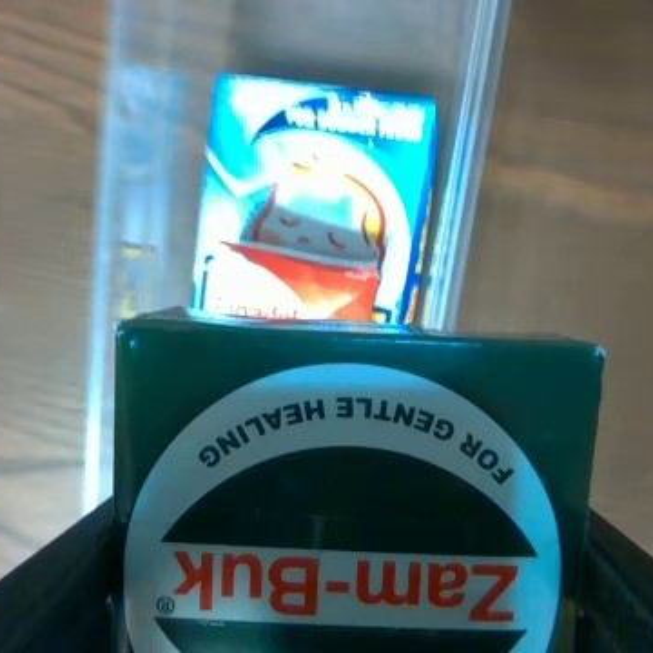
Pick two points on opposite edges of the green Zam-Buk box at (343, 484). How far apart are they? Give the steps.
Physical size ≈ 6.0 cm
Opposite edges: (114, 480), (588, 489)
Size in the image = √((588 − 114)² + (489 − 480)²) = 474 px
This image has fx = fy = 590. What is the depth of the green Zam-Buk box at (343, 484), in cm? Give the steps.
Depth = focal length × physical size ÷ size in the image = 590 × 6.0 ÷ 474 = 7.5 cm
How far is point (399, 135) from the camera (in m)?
0.27
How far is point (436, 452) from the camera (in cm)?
7.3
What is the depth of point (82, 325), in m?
0.33
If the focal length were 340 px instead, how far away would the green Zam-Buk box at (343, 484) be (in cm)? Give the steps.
Depth = focal length × physical size ÷ size in the image = 340 × 6.0 ÷ 474 = 4.3 cm
